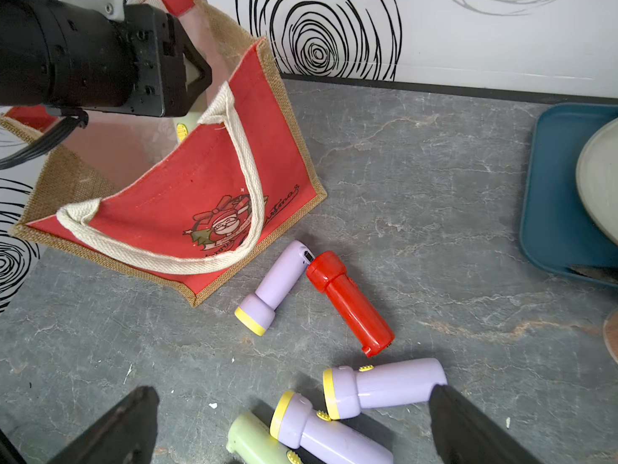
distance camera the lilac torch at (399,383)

0.282 m.

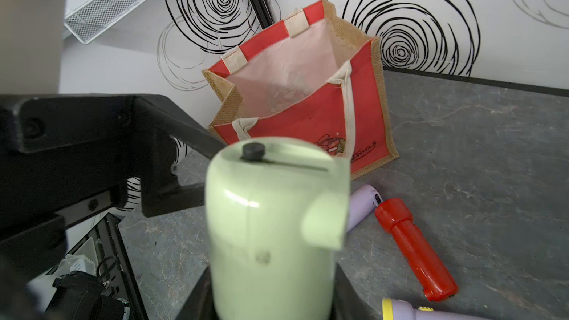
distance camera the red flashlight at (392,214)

0.348 m.

